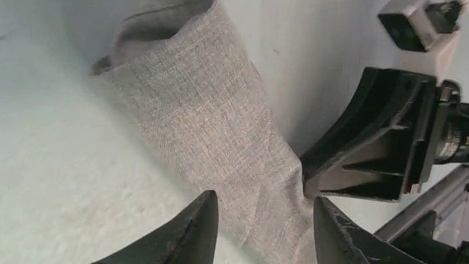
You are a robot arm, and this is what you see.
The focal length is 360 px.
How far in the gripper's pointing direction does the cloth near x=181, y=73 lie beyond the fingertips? 6.3 cm
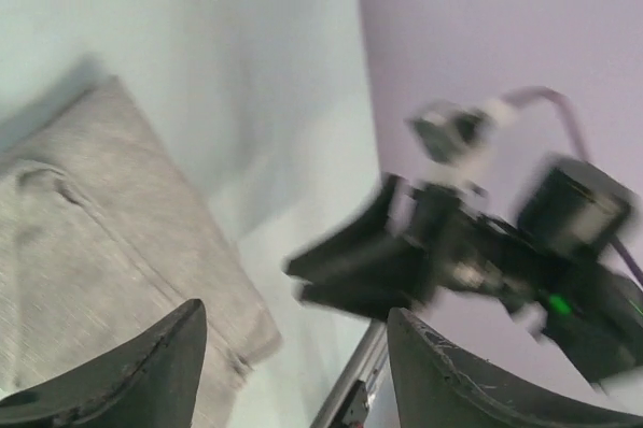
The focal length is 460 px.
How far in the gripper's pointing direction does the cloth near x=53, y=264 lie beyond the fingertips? 7.4 cm
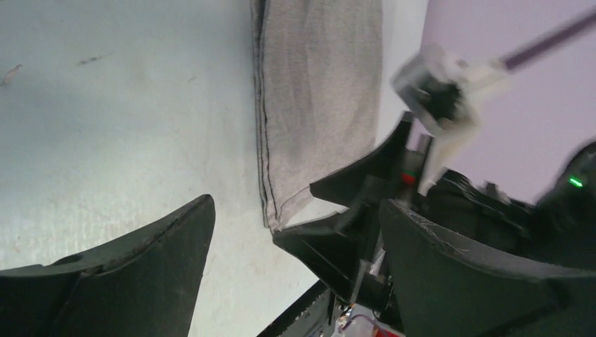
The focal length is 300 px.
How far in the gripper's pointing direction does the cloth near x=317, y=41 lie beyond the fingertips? 22.0 cm
